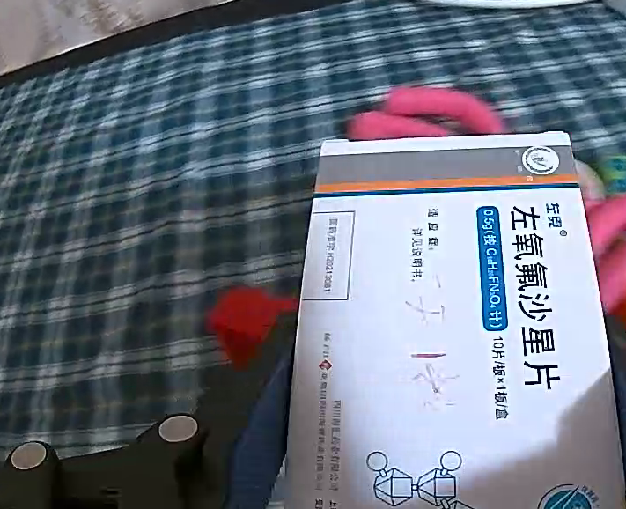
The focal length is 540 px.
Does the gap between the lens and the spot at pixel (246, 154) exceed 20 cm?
yep
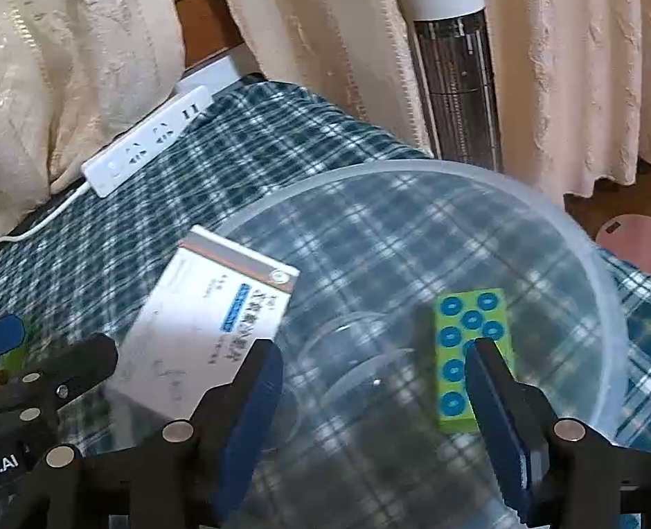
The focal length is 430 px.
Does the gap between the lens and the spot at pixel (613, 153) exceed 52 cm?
yep
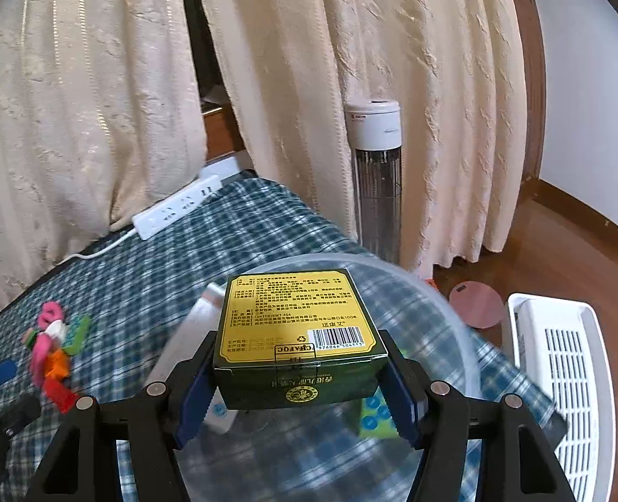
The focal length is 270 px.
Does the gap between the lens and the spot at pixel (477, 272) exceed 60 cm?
yep
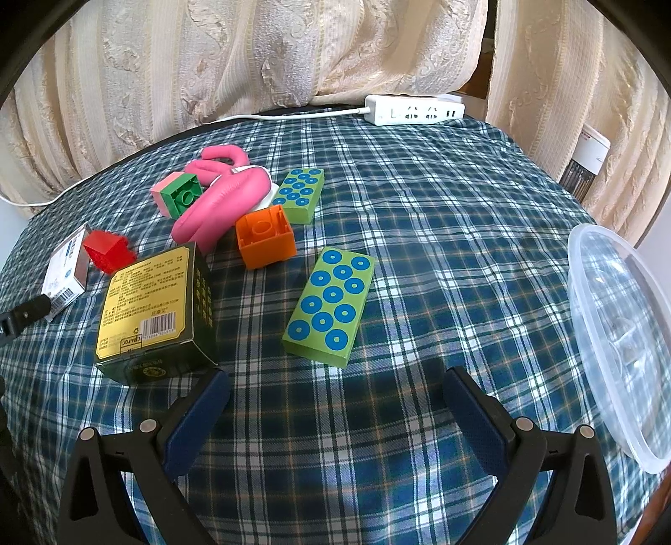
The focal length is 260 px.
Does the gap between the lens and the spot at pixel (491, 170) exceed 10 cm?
yep
